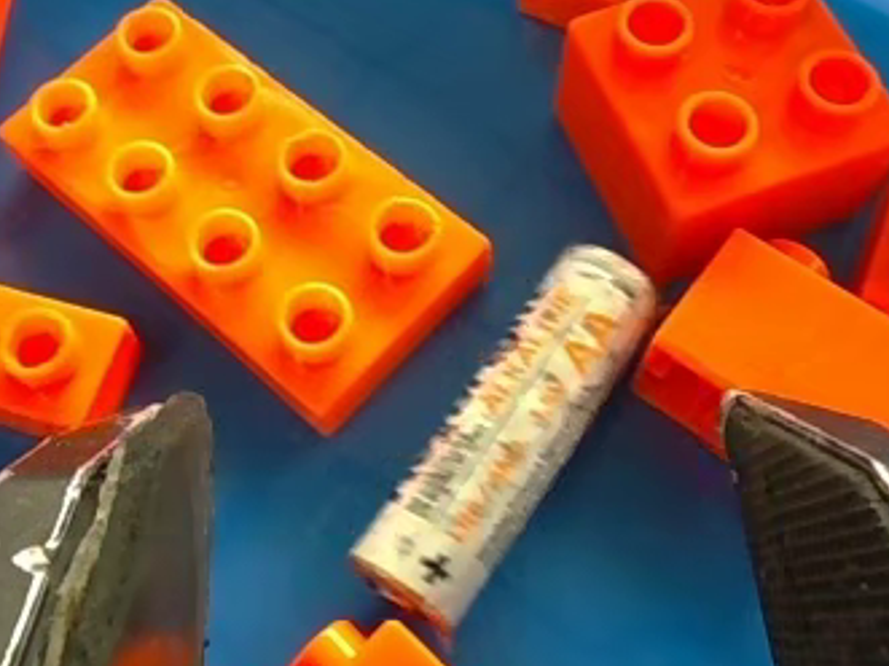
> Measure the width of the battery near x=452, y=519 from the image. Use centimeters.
1.3 cm.
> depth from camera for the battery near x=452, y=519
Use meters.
0.116 m.
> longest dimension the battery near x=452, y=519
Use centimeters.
4.8 cm.
